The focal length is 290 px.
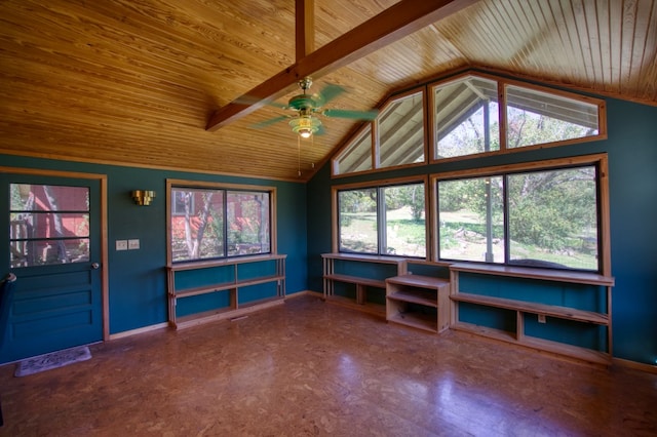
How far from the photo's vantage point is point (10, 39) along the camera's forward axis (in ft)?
7.47

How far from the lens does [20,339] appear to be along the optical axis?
338 cm

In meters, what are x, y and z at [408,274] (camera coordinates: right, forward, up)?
(1.29, 4.75, -0.91)

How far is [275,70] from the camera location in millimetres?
3438

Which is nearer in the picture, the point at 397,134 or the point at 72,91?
the point at 72,91

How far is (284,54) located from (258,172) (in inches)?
102

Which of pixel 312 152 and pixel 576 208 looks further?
pixel 312 152

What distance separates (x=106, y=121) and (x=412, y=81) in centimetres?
417

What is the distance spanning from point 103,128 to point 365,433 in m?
4.16

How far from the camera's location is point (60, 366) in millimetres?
3225

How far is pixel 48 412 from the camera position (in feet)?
8.04

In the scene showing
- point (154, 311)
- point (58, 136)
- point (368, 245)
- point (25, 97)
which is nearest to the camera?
point (25, 97)

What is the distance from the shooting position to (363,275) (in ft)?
17.8

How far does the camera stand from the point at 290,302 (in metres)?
5.70

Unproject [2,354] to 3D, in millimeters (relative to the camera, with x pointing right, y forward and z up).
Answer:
(-3643, 3268, -1520)

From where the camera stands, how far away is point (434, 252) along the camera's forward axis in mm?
4508

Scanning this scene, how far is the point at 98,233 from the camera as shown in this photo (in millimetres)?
3900

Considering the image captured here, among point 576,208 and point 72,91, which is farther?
point 576,208

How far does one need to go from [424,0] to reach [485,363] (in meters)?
3.39

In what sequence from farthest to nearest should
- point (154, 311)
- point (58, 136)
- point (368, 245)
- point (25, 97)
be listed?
point (368, 245)
point (154, 311)
point (58, 136)
point (25, 97)

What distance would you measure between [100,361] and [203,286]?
64.6 inches

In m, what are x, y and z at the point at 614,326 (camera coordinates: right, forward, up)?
(3.04, 3.11, -1.15)

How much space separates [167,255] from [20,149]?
6.82 ft
